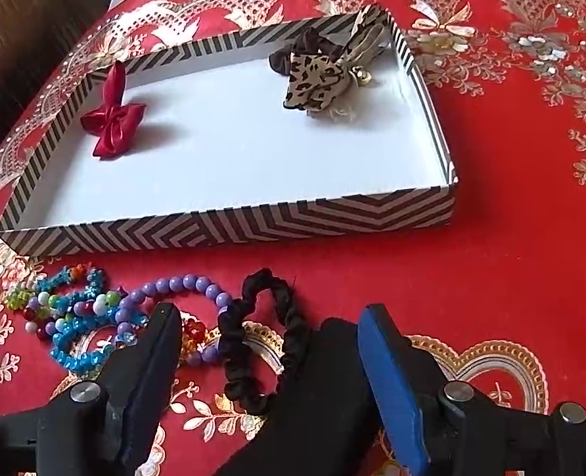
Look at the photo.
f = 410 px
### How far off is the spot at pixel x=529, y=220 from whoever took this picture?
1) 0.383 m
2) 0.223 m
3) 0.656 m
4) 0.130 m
2)

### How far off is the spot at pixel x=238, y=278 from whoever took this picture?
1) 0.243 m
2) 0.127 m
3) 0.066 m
1)

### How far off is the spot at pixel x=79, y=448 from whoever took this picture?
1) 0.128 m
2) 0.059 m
2)

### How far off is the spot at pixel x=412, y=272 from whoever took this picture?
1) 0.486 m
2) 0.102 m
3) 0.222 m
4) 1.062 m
3)

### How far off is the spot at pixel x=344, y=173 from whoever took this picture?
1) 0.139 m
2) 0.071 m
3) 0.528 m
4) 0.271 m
4)

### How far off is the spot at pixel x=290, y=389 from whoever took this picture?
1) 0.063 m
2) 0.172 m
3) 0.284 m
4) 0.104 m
2)

